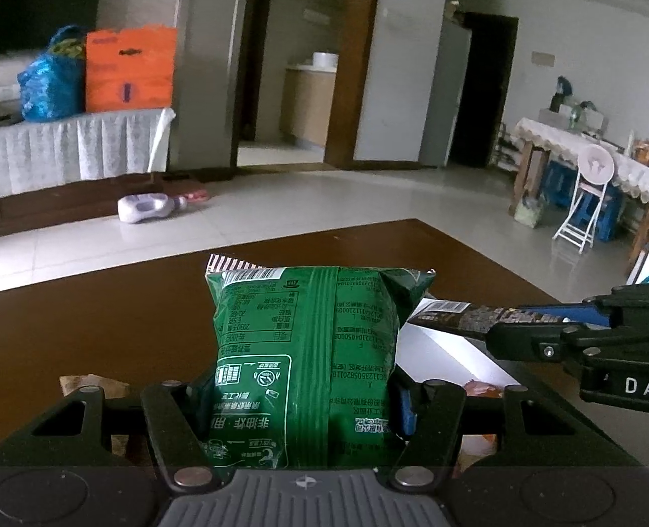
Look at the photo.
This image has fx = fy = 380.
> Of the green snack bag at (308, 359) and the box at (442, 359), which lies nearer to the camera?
the green snack bag
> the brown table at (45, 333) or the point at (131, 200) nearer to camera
the brown table at (45, 333)
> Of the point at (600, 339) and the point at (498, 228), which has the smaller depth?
the point at (600, 339)
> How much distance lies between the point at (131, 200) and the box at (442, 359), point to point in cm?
156.4 centimetres
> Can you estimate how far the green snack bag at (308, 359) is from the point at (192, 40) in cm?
213.5 centimetres
